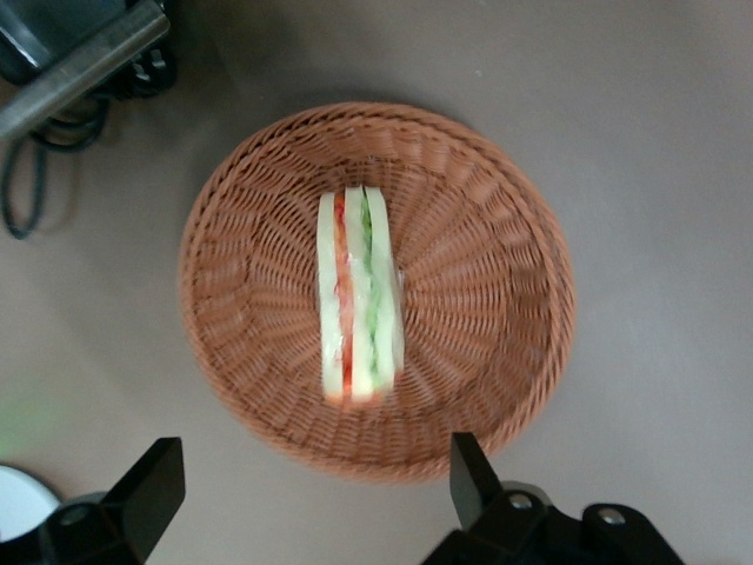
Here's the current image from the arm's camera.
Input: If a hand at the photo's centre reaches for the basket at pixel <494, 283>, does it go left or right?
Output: Right.
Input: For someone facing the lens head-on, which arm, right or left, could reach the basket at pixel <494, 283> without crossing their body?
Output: Left.
